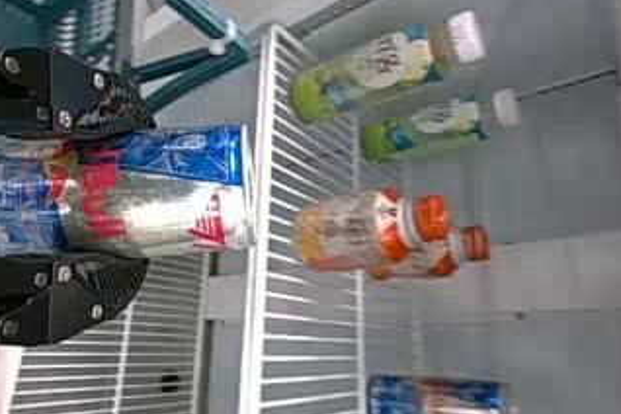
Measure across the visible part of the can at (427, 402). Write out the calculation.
Real size: about 13.4 cm
Edge pixels: (368, 402), (512, 402)
Size in pixels = 512 - 368 = 144 px
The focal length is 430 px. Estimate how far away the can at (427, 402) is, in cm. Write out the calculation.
Depth = focal length * real size / size in pixels = 430 * 13.4 / 144 = 40.0 cm
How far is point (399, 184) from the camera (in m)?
0.678
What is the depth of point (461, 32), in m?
0.347
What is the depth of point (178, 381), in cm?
82.1
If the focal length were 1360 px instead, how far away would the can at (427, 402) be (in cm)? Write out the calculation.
Depth = focal length * real size / size in pixels = 1360 * 13.4 / 144 = 126.6 cm
